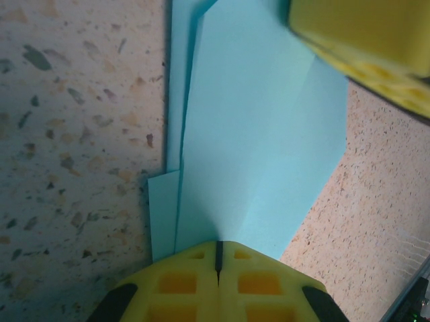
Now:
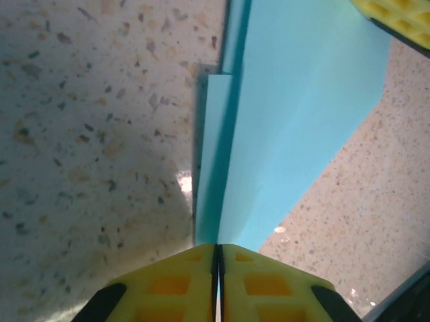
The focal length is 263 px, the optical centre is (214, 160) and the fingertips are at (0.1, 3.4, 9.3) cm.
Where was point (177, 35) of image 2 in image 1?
[102, 143]
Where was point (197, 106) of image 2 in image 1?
[137, 211]
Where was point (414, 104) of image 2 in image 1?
[376, 148]
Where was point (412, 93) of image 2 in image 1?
[373, 139]
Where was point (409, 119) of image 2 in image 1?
[373, 163]
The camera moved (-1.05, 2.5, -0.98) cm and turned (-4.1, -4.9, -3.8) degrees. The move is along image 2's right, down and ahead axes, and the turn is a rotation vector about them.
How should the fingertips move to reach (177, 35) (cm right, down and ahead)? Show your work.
Same point in image 1: (102, 143)
Lens distortion: small
Without the rotation = (102, 143) rotated by (4.1, 4.9, 3.8) degrees = (129, 118)
Parallax in y = 118 − 35 = 83 px
Pixels from centre = 118 − 160 = -42 px
Depth = (focal length × move down − pixels from centre × move ahead) / parallax = (263 × 2.5 − (-42) × (-0.98)) / 83 = (657.5 − 41.16) / 83 = 616.34 / 83 = 7.4 cm
Right of the camera = (x − centre x) × depth / focal length = (177 − 214) × 7.4 / 263 = -1.0 cm
Down from the camera = (y − centre y) × depth / focal length = (35 − 160) × 7.4 / 263 = -3.5 cm
Offset = (right, down, depth) − fingertips = (-1.0, -3.5, 7.4) − (0.1, 3.4, 9.3) = (-1.1, -6.9, -1.9) cm
Between the fingers? no
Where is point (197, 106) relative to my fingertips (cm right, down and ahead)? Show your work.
Same point in image 1: (137, 211)
Lens distortion: small
Without the rotation = (137, 211) rotated by (4.1, 4.9, 3.8) degrees = (159, 187)
Parallax in y = 187 − 106 = 81 px
Pixels from centre = 187 − 160 = 27 px
Depth = (focal length × move down − pixels from centre × move ahead) / parallax = (263 × 2.5 − 27 × (-0.98)) / 81 = (657.5 − (-26.46)) / 81 = 683.96 / 81 = 8.4 cm
Right of the camera = (x − centre x) × depth / focal length = (197 − 214) × 8.4 / 263 = -0.5 cm
Down from the camera = (y − centre y) × depth / focal length = (106 − 160) × 8.4 / 263 = -1.7 cm
Offset = (right, down, depth) − fingertips = (-0.5, -1.7, 8.4) − (0.1, 3.4, 9.3) = (-0.6, -5.1, -0.9) cm
Between the fingers? no
